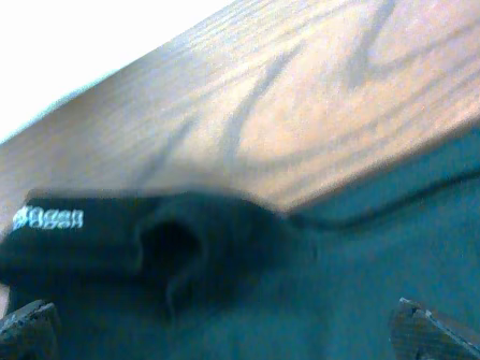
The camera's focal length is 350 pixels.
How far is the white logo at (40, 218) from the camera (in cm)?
19.3
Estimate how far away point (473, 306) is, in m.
0.18
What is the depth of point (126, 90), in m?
0.23
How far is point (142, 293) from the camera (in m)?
0.18
